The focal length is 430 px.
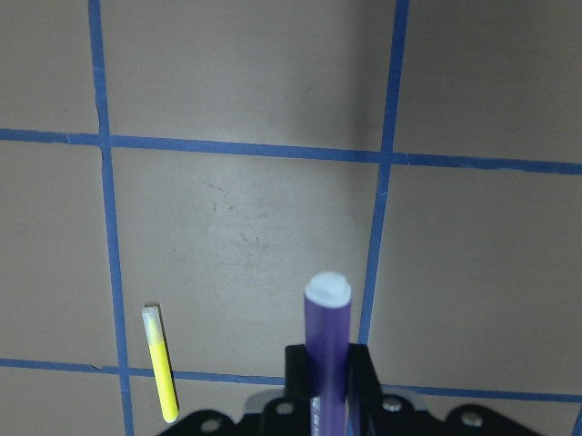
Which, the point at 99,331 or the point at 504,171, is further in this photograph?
the point at 99,331

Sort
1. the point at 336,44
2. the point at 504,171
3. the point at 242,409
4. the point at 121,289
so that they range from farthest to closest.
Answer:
the point at 242,409
the point at 121,289
the point at 504,171
the point at 336,44

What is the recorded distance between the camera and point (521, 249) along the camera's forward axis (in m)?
0.394

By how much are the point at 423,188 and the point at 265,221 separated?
144 mm

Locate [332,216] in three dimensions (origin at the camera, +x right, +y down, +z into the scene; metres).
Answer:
(0.031, -0.002, 0.389)

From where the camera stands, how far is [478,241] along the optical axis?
39.3 centimetres

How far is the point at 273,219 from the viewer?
1.285 ft

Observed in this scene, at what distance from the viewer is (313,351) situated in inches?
5.74

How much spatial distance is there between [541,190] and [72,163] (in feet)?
1.366

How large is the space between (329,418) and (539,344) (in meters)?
0.366

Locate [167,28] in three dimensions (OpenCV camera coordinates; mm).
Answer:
(-103, -151, 336)

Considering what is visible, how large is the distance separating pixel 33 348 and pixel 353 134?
15.78 inches

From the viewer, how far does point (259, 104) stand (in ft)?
1.166

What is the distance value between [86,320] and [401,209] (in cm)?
33.5

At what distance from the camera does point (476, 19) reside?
32.8cm

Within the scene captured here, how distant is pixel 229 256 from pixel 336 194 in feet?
0.386

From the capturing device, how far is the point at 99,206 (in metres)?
0.392

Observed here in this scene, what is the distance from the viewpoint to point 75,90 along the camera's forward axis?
355 millimetres

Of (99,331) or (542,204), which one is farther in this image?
(99,331)

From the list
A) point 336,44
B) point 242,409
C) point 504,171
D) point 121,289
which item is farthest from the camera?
point 242,409

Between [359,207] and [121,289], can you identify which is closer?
[359,207]

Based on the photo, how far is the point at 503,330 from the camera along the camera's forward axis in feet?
1.394

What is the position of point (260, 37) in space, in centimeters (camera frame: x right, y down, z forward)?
(-3.0, -14.4, 33.7)
